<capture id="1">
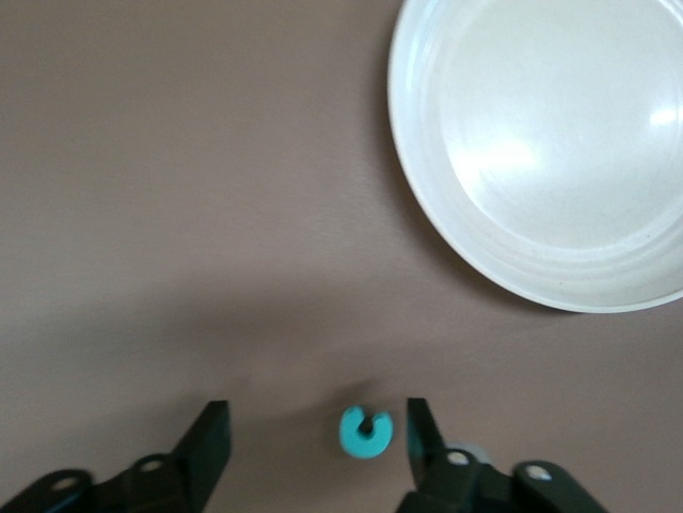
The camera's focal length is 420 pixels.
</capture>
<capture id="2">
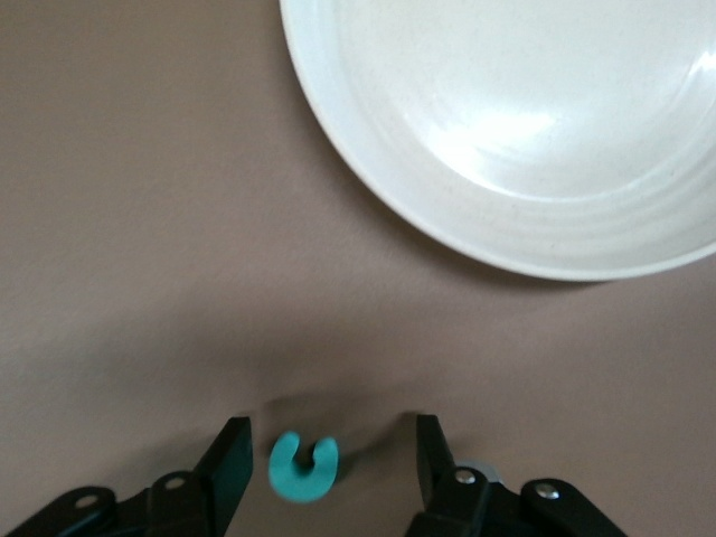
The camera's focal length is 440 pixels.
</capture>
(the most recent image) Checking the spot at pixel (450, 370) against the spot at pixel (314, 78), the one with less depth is the spot at pixel (314, 78).
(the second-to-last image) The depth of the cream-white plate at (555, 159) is 0.211 m.
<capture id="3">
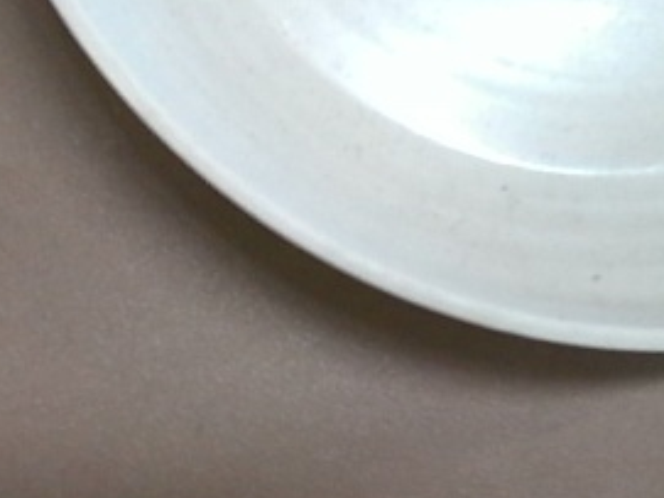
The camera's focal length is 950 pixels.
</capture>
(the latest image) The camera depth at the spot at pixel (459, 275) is 0.142 m.
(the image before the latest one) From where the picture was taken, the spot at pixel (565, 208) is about 0.161 m away.
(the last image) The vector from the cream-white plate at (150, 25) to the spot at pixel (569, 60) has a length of 0.069 m.
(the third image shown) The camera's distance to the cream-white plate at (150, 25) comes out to 0.142 m.
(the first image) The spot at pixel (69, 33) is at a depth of 0.198 m.
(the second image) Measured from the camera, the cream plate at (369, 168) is 0.143 m away.
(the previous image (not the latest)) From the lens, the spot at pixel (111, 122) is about 0.162 m away.
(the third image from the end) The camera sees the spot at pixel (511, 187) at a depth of 0.210 m.
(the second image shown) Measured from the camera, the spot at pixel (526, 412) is 0.167 m away.
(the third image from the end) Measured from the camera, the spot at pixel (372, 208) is 0.210 m away.
